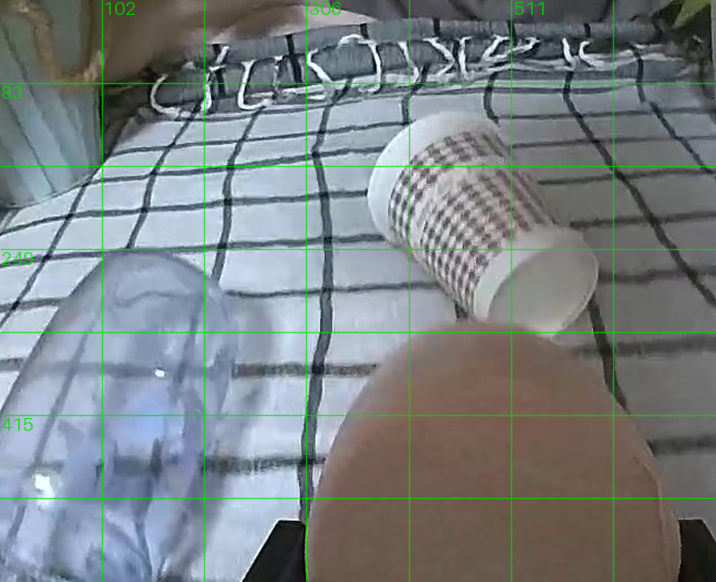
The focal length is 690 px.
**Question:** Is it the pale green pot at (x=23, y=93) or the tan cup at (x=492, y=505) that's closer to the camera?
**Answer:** tan cup

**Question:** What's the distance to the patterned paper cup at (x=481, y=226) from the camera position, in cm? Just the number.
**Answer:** 25.7

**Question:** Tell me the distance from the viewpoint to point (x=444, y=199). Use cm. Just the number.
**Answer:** 27.3

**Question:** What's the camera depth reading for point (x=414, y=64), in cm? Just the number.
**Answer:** 54.7

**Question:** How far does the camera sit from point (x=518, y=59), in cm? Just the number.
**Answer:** 53.9

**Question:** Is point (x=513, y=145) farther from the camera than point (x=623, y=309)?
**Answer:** yes

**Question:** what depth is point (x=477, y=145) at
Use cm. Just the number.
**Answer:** 28.6

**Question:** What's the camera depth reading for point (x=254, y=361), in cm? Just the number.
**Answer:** 28.7

